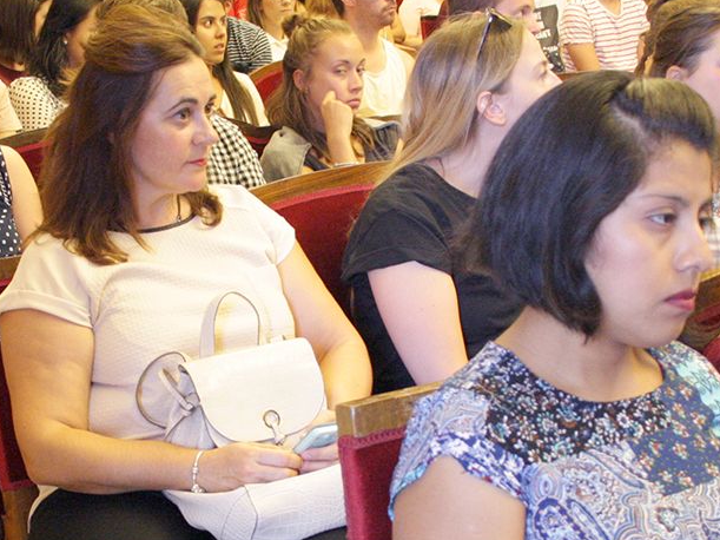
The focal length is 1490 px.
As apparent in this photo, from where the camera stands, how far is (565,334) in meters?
1.50

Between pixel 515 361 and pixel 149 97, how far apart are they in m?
0.95

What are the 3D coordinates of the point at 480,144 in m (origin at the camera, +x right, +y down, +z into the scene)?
(0.20, -0.21, 2.52)

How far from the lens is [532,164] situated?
1.51 metres

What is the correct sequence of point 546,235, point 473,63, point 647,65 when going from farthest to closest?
point 647,65, point 473,63, point 546,235

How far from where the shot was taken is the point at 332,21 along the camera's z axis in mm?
3903

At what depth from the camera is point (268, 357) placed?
2108mm

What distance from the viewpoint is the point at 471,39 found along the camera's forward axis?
256 cm

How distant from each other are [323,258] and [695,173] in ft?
4.08

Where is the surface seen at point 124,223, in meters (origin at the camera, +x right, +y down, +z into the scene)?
(-0.36, -0.07, 2.25)

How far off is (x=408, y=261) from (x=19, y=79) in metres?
2.31

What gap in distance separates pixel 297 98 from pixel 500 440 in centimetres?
262

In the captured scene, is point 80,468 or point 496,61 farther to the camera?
point 496,61

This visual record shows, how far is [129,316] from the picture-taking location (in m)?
2.17

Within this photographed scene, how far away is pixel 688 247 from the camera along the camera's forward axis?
1.48 meters

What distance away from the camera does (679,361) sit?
1639 millimetres

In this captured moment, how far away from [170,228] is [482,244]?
0.84 meters

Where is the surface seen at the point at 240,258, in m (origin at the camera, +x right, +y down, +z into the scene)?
(-0.19, -0.02, 2.31)

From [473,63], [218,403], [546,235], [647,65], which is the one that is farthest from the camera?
[647,65]

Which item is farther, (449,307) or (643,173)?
(449,307)

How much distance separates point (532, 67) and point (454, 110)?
146mm

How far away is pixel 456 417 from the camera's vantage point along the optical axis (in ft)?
4.66
